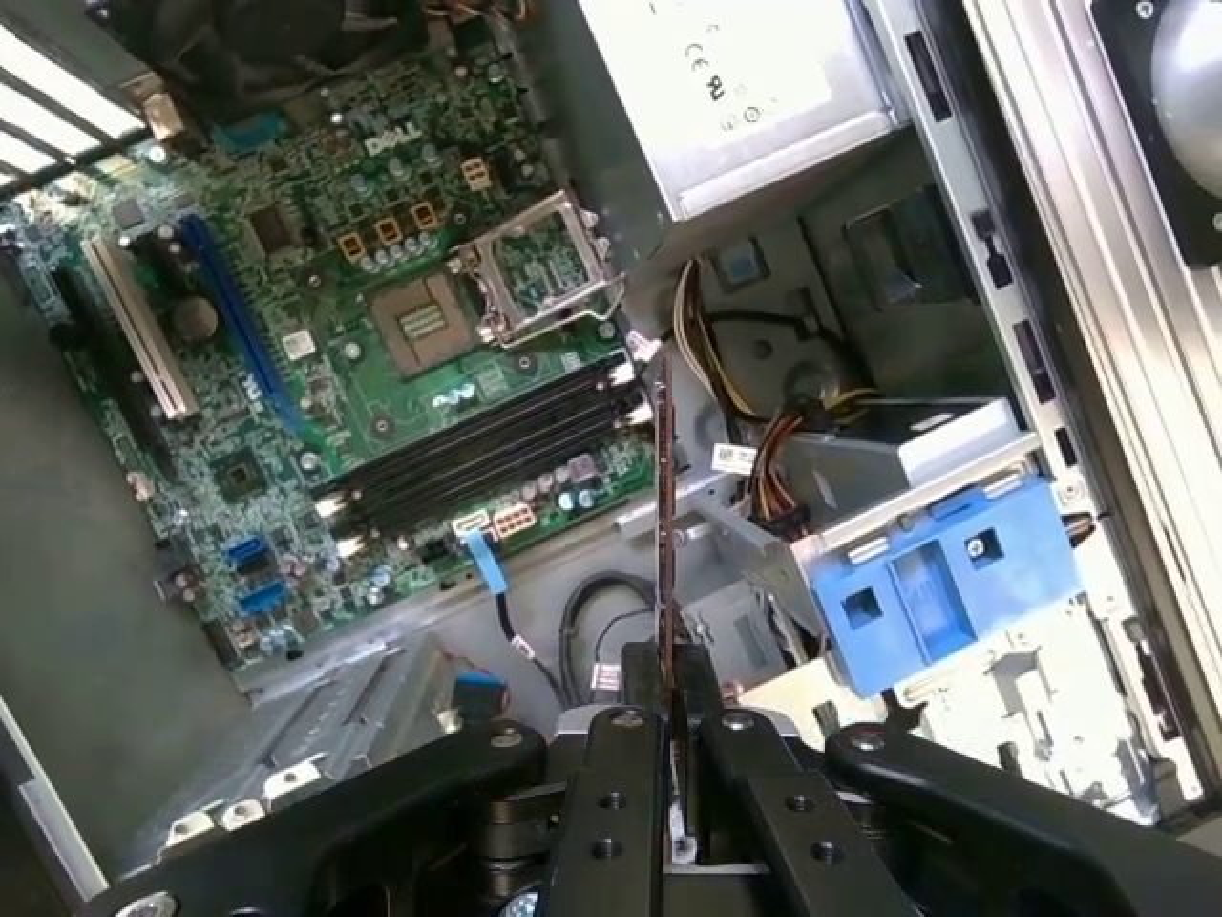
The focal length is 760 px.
Tell me how long the blue bracket at (936,595) is, end to end. Round it. Write numbers in words. Three inches
Does the blue bracket at (936,595) measure wider than 3 inches across? No
